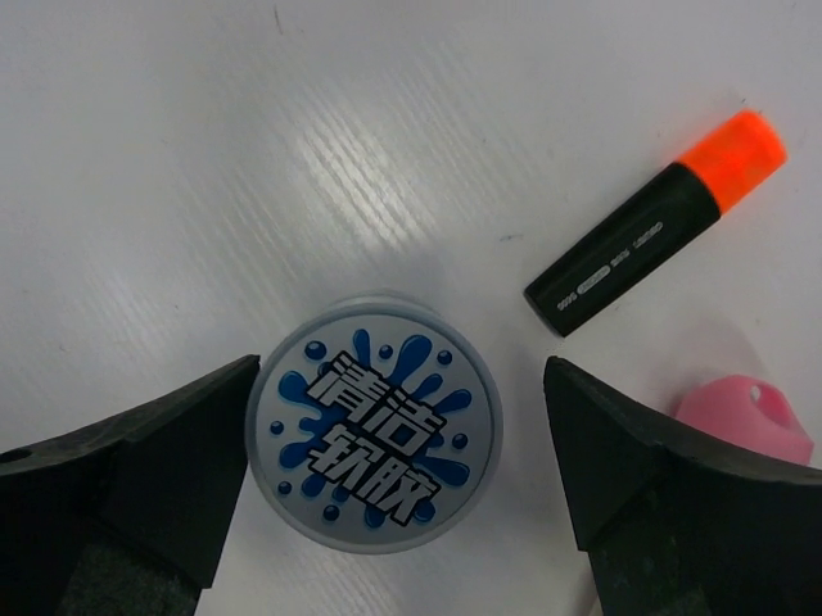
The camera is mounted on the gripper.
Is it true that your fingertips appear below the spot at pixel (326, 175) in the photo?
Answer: yes
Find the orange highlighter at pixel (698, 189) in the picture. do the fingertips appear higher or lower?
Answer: lower
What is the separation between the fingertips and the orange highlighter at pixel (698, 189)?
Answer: 122 millimeters
